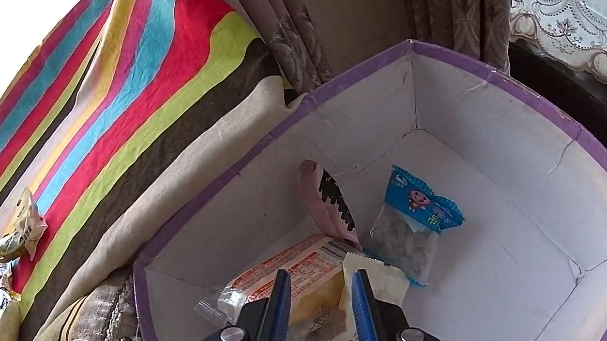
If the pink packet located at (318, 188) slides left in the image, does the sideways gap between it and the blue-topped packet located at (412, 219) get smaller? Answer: no
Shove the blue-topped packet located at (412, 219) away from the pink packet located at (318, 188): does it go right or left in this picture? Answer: right
